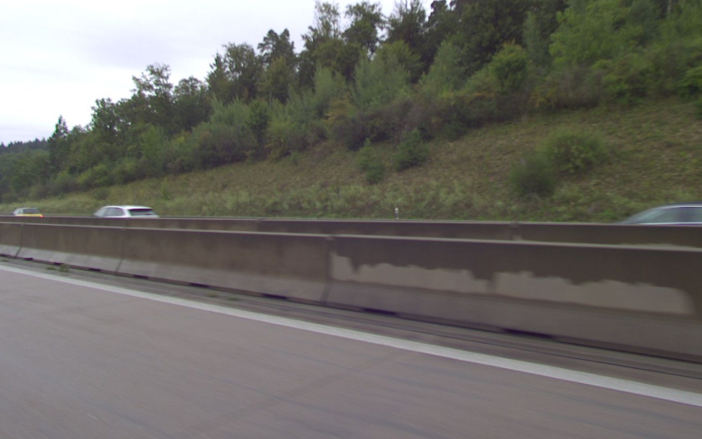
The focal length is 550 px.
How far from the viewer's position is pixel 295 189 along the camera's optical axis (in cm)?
4384

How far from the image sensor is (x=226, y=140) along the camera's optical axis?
56.7m

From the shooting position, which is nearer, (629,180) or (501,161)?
(629,180)

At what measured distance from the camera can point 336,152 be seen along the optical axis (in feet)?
154

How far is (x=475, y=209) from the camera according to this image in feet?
103

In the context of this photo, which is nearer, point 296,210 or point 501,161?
point 501,161

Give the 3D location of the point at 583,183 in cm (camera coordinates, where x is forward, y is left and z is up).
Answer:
(2965, -1215, 188)

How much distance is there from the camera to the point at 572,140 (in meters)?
30.5

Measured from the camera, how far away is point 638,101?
3333cm

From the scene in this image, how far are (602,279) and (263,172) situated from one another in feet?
150

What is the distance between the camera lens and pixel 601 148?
3002 cm

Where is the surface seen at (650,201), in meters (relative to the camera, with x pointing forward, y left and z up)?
(26.67, -13.97, 0.83)

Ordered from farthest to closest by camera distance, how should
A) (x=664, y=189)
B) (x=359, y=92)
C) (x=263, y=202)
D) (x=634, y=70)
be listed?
(x=359, y=92)
(x=263, y=202)
(x=634, y=70)
(x=664, y=189)

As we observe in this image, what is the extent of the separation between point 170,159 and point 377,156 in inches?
1231

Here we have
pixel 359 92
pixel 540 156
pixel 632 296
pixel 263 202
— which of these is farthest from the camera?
pixel 359 92

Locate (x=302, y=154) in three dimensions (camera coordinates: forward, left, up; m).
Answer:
(50.03, 4.55, 5.82)

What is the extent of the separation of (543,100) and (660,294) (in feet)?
109

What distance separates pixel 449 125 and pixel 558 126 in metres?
7.68

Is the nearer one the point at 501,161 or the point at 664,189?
the point at 664,189

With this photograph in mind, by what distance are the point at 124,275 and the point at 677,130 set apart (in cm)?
2941

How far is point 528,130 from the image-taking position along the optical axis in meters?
36.6

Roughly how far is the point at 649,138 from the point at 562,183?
522cm

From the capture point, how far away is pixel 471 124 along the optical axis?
134 feet
